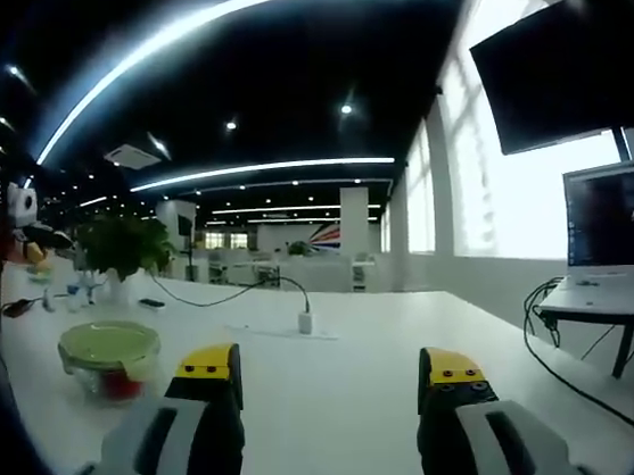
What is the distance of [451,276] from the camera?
6.296ft

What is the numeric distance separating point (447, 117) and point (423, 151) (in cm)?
107.3

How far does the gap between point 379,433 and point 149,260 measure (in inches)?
30.00

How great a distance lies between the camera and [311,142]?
3.66 meters

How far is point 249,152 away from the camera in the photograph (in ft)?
12.73

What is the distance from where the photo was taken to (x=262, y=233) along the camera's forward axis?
5084 millimetres

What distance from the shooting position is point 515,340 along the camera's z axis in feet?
1.13

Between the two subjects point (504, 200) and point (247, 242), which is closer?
point (504, 200)

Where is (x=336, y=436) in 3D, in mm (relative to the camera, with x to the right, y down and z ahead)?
(14, 210, 189)

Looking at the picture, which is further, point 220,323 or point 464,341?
point 220,323

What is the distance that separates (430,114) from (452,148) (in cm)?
81.2

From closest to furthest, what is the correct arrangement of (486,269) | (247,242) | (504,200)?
(504,200)
(486,269)
(247,242)

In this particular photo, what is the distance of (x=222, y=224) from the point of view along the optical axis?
5.06 metres

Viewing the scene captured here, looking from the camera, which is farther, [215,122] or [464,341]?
[215,122]

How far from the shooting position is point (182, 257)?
4013 mm

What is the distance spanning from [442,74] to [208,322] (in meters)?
2.73

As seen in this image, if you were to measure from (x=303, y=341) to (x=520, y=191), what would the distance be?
124.4cm

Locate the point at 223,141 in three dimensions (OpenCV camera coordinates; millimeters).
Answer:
(-1539, -1539, 3486)

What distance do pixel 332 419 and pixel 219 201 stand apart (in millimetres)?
5675

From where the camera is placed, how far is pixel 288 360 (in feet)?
1.29

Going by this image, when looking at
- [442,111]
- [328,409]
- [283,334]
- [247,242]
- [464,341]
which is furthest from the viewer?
[247,242]

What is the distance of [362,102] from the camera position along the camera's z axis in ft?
8.84

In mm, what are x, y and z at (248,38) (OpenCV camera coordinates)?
(-711, -1890, 1644)
